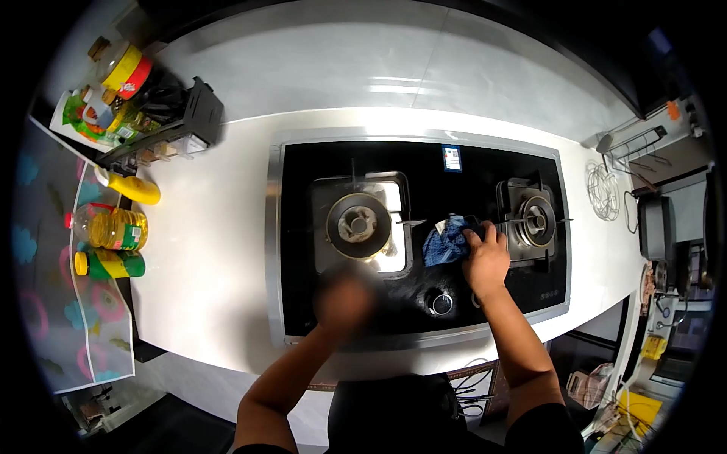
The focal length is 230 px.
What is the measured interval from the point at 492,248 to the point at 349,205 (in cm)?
26.2

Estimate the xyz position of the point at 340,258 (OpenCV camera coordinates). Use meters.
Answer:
(-0.047, 0.060, 0.430)

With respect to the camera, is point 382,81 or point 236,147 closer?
point 382,81

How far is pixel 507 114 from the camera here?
0.460 metres

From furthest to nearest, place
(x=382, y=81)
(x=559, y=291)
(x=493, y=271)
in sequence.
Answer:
(x=559, y=291) → (x=382, y=81) → (x=493, y=271)

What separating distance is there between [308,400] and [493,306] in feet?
4.081

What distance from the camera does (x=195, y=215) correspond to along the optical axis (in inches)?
17.26

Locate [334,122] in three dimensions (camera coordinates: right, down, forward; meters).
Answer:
(-0.069, -0.230, 0.477)

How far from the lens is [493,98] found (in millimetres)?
412

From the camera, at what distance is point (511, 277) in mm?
456

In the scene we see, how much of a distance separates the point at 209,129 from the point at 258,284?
1.111ft

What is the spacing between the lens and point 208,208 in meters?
0.441

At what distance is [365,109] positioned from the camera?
486 millimetres

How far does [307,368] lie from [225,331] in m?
0.231

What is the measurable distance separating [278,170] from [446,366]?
0.571 m

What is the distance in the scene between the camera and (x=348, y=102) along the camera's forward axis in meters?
0.471

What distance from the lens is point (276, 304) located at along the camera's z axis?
1.410ft

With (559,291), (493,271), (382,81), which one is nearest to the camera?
(493,271)

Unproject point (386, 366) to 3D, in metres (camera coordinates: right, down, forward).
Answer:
(0.046, 0.317, 0.457)

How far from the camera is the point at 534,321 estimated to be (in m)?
0.471

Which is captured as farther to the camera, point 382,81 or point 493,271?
point 382,81

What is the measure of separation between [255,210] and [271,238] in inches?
2.73

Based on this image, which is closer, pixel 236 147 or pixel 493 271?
pixel 493 271
